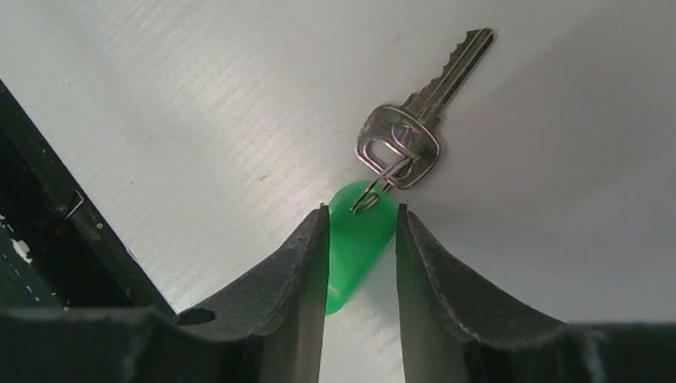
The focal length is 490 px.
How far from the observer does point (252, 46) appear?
0.156m

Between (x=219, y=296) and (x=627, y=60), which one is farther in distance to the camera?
(x=627, y=60)

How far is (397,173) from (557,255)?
0.052 m

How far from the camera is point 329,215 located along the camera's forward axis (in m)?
0.152

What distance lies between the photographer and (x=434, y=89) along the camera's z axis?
0.141 meters

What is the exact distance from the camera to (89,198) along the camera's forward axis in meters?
0.190

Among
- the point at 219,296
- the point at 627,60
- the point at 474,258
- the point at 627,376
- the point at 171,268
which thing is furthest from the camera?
the point at 171,268

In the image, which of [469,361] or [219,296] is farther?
[219,296]

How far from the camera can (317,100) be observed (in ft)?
0.501

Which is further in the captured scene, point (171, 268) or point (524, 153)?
point (171, 268)

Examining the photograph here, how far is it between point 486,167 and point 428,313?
74mm

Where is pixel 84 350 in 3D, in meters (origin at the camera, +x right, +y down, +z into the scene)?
(-0.017, 0.010, 0.034)

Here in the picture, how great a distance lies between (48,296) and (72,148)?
0.058 m

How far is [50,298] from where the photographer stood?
0.636ft

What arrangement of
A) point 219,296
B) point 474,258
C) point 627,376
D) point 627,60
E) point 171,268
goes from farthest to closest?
point 171,268
point 474,258
point 627,60
point 219,296
point 627,376

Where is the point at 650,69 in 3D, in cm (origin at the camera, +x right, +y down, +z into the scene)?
(8.4, -3.3, 12.5)

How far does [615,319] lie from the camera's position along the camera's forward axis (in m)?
0.139

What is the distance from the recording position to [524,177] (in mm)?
139

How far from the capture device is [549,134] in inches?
5.31

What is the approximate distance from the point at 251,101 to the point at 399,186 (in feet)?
0.181

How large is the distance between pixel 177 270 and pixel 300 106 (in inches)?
2.92

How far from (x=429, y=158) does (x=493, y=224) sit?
27 millimetres

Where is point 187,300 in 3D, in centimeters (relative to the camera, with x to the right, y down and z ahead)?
(-5.3, 3.8, 18.0)
